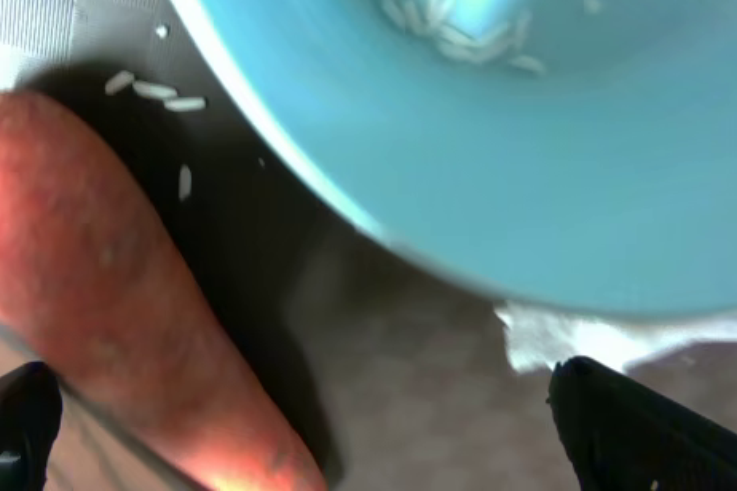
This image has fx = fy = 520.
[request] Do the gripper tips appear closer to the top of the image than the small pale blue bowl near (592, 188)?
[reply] no
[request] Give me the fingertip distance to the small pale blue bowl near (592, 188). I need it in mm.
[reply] 59 millimetres
